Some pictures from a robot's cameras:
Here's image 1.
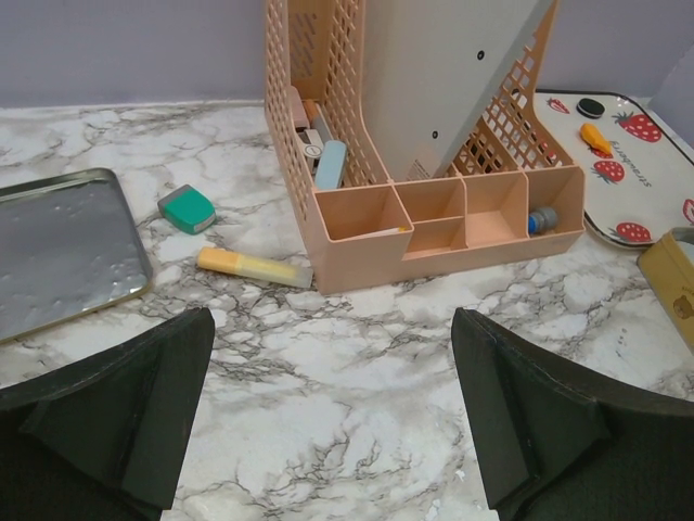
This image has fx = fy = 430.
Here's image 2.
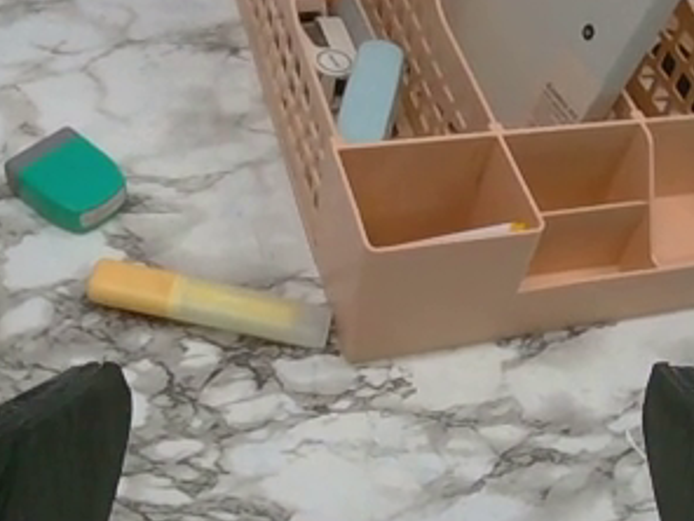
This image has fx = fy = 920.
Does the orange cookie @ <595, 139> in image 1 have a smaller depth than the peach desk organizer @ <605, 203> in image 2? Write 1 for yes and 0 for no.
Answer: 0
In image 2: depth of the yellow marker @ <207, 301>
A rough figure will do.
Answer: 445 millimeters
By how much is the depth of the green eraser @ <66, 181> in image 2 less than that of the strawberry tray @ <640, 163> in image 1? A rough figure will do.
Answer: 201 millimeters
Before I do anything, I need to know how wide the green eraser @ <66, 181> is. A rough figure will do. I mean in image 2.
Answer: 58 millimeters
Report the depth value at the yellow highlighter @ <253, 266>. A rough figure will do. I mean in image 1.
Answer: 433 millimeters
